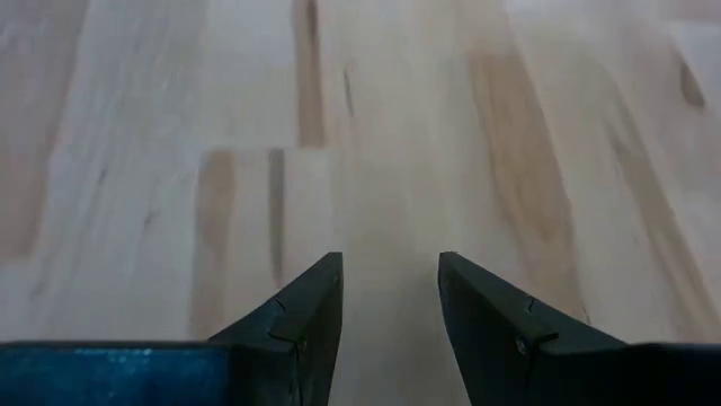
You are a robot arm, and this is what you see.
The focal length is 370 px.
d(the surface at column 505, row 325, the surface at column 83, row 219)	11.9 cm.
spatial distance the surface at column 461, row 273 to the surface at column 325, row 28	11.6 cm.
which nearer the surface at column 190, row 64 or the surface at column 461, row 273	The surface at column 461, row 273.
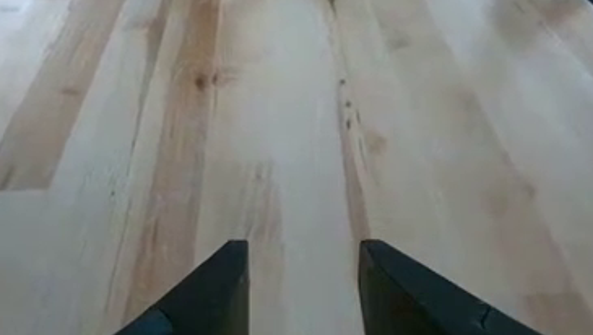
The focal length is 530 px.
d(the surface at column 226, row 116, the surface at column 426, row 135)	12.7 cm.
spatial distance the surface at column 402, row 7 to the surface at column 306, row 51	11.2 cm.
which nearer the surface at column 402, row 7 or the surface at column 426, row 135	The surface at column 426, row 135.
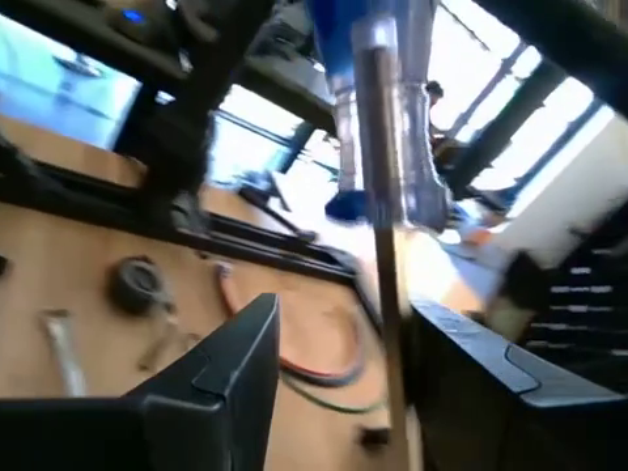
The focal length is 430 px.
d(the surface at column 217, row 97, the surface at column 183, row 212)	17.2 cm.
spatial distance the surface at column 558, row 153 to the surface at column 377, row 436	487.3 cm.
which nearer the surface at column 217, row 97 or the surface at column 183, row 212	The surface at column 217, row 97.
